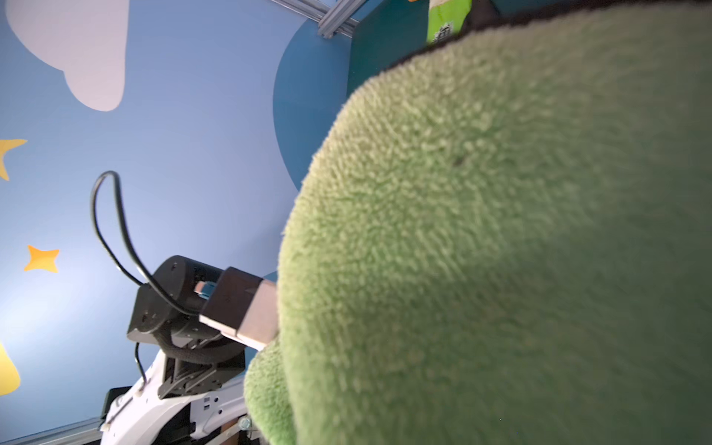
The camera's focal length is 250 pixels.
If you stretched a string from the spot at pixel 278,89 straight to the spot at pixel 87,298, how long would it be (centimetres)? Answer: 67.8 centimetres
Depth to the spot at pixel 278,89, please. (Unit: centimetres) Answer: 72.4 centimetres
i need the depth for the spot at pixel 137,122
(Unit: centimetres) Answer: 57.4 centimetres
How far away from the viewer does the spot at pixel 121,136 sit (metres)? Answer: 0.564 metres
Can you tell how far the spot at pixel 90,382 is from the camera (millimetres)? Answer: 621 millimetres
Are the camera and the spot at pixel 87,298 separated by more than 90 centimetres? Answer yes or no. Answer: no
